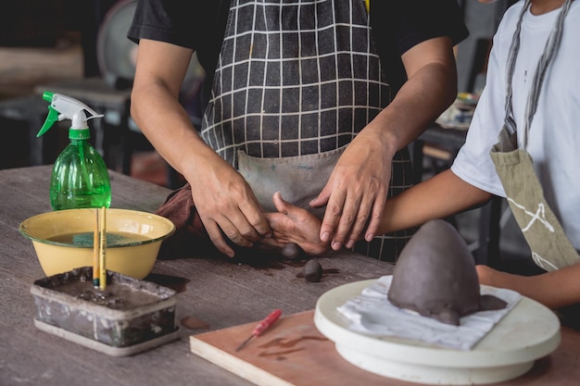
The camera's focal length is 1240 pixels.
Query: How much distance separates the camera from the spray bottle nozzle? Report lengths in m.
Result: About 2.01m from the camera.
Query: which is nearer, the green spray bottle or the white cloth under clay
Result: The white cloth under clay is nearer the lens.
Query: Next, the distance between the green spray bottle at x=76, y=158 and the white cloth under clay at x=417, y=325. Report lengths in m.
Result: Around 0.78m.
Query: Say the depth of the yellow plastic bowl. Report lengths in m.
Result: About 1.76m.
